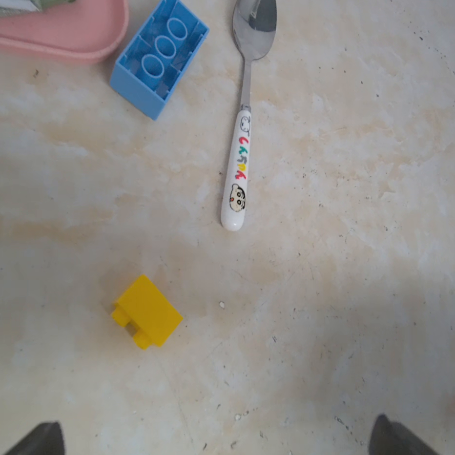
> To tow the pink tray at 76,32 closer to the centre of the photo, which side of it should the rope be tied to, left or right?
right
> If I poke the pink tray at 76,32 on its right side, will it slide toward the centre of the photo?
no
